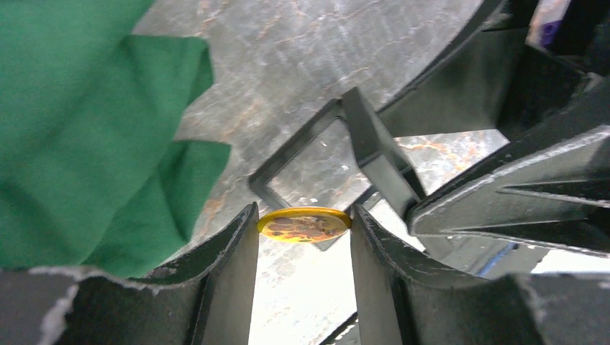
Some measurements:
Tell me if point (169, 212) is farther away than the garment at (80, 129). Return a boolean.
True
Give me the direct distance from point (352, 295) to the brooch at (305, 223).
0.135 m.
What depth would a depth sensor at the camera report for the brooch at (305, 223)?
0.130 m.
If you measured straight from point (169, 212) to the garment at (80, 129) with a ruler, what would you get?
0.056 m.
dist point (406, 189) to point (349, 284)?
0.140 m.
